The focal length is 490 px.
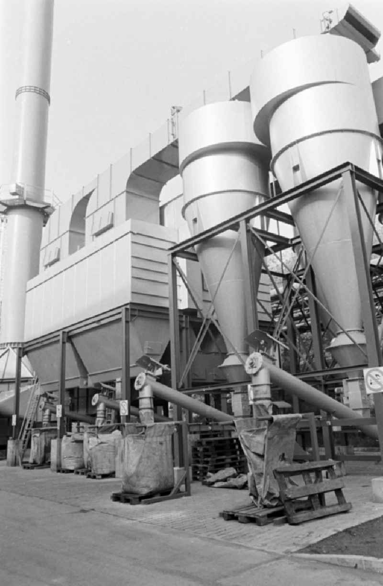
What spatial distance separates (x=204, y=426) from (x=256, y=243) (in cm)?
522

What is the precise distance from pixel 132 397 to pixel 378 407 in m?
11.6

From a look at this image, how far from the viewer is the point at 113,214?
1747 cm

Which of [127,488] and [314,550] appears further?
[127,488]

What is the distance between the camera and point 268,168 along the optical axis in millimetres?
12406

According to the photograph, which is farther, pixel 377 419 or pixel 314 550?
pixel 377 419

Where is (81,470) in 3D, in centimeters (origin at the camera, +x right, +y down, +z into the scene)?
(-311, 502, 1399)

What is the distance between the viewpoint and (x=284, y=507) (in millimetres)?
6348

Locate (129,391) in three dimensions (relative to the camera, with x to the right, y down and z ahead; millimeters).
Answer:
(-1792, 2821, 14180)

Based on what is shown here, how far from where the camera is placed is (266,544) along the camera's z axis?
5.30m

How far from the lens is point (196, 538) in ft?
19.0

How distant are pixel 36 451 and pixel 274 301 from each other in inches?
428

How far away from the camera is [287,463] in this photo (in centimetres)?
676

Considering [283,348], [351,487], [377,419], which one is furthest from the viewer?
[283,348]

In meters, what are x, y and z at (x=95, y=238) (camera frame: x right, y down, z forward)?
(-3.53, -2.03, 18.30)

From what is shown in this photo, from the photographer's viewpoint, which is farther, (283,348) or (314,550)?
(283,348)

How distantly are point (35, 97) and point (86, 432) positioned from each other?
62.3 feet

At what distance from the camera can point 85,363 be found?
17297mm

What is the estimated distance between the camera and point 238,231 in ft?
36.2

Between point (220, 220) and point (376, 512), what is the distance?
717 centimetres

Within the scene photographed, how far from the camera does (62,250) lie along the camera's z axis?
2208 centimetres

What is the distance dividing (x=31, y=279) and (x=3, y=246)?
937 centimetres

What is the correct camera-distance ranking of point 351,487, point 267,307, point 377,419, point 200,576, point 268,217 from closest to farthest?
point 200,576 < point 377,419 < point 351,487 < point 268,217 < point 267,307
